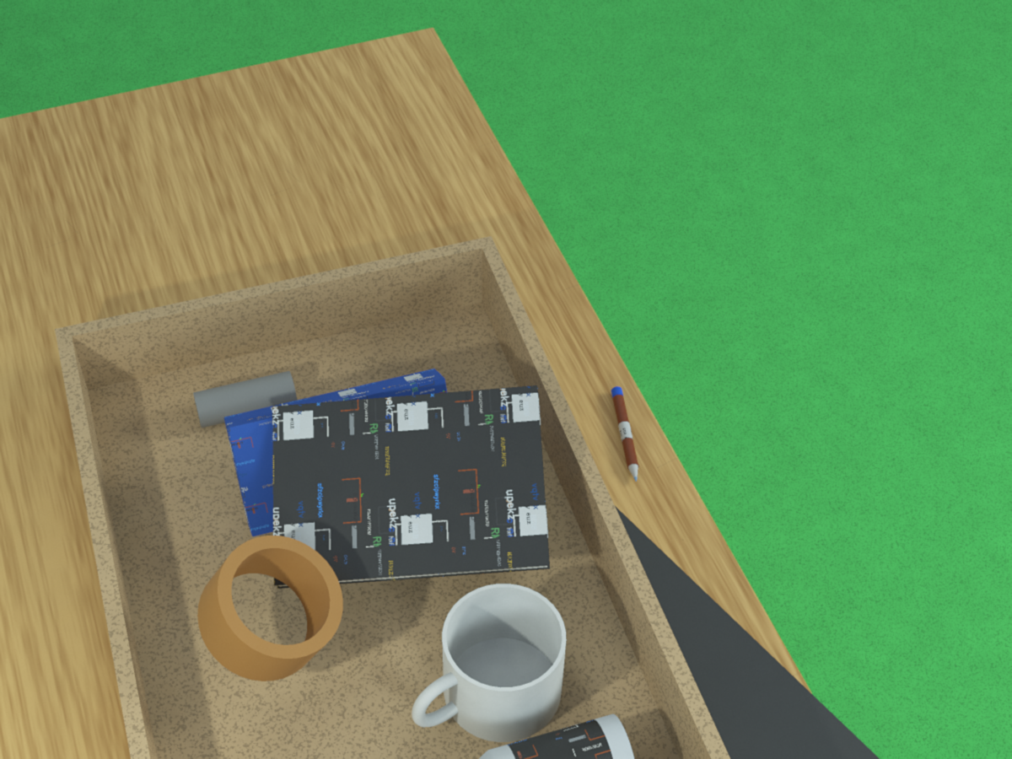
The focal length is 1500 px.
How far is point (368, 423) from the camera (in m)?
1.205
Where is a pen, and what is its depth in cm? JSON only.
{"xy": [625, 431], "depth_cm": 133.3}
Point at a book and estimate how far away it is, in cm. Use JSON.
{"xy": [414, 484], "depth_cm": 118.5}
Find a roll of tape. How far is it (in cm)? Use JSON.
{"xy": [294, 573], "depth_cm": 114.6}
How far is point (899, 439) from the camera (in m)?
2.518
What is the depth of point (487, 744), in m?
1.139
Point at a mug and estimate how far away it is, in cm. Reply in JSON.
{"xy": [498, 655], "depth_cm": 118.5}
